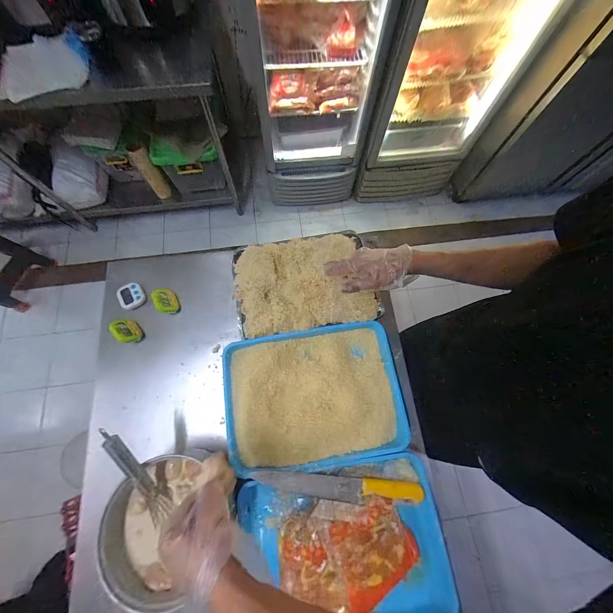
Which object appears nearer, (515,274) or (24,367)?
(515,274)

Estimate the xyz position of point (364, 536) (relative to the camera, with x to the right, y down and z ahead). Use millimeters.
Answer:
(120, 474, 541)

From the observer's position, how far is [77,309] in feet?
5.132

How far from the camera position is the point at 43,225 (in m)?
1.556

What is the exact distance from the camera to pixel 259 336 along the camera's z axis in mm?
652

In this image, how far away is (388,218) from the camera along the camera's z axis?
1.799m

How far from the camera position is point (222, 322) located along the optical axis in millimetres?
722

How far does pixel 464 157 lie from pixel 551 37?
20.69 inches

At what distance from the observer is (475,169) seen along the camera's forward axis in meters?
1.559

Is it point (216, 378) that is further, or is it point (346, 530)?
point (216, 378)

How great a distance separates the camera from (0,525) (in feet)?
3.790

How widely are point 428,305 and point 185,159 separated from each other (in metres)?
1.479

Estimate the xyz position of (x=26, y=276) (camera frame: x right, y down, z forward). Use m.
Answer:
(-1.592, -0.168, 1.493)

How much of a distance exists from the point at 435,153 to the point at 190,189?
141.7cm

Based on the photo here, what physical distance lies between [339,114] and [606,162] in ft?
5.030

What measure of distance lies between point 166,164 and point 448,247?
1.728 m

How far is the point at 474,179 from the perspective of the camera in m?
1.618

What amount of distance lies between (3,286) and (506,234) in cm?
291.9

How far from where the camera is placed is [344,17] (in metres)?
0.967

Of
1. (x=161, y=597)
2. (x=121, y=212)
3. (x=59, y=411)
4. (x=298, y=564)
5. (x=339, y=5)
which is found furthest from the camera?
(x=121, y=212)

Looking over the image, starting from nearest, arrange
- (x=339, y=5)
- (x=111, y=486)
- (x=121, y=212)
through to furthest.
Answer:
(x=111, y=486), (x=339, y=5), (x=121, y=212)

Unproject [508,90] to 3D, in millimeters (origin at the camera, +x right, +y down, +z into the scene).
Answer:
(900, -962, 1173)
